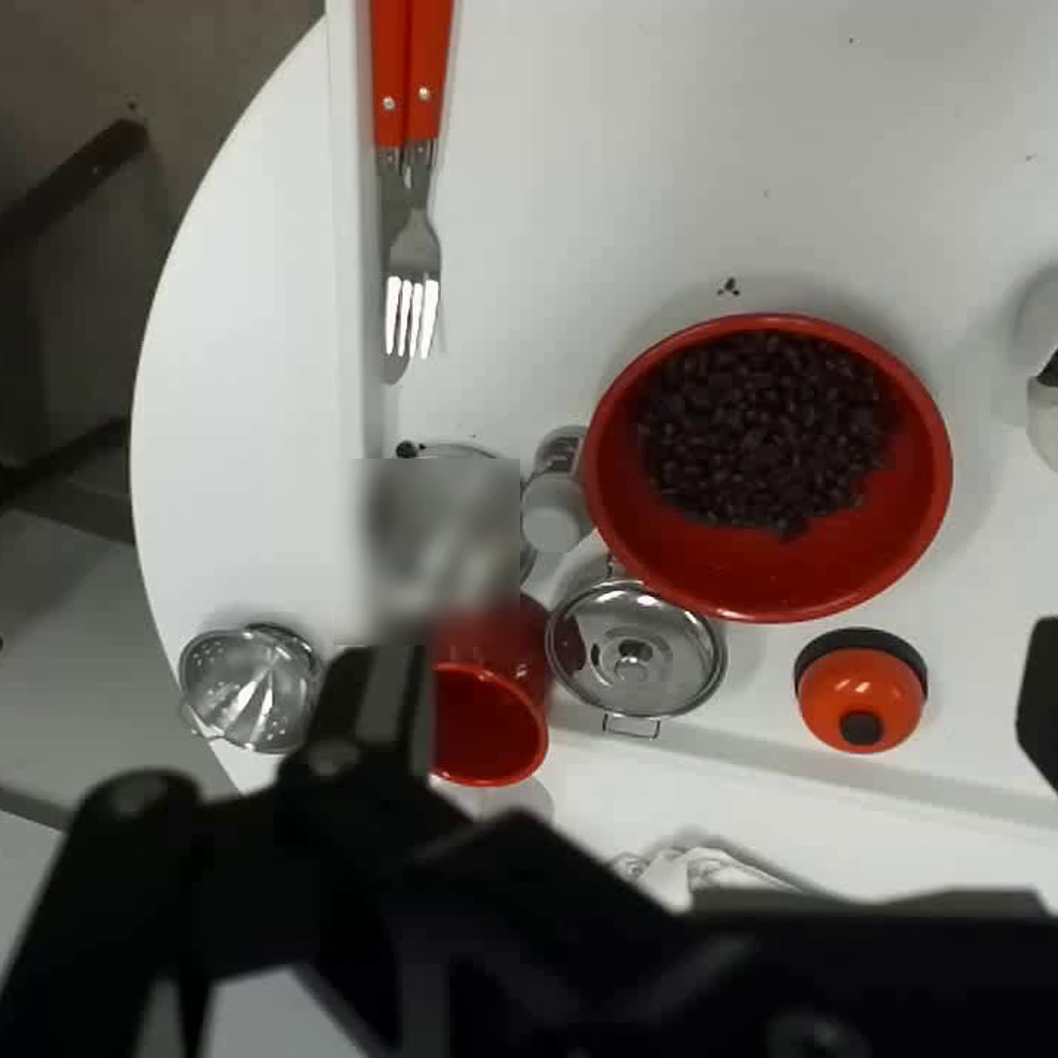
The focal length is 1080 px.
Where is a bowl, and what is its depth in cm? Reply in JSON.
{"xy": [745, 575], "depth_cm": 55.9}
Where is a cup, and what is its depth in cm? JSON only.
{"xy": [491, 641], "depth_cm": 62.3}
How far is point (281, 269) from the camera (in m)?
0.570
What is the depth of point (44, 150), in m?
1.460
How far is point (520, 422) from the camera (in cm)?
58.7
